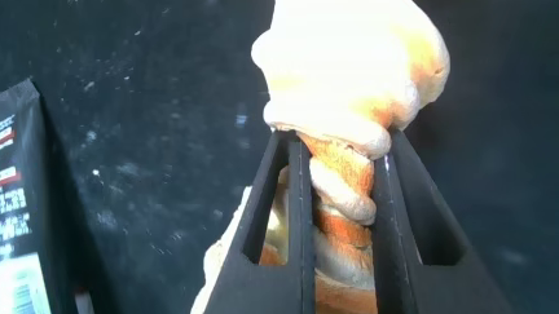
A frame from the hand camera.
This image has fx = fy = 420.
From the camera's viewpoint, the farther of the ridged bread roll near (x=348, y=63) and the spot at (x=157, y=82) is the spot at (x=157, y=82).
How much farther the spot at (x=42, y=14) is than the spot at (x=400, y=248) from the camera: 0.077 m.
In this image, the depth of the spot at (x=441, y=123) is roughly 0.150 m.
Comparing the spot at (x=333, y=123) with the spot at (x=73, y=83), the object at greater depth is the spot at (x=73, y=83).
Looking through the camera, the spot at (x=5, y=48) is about 0.162 m away.
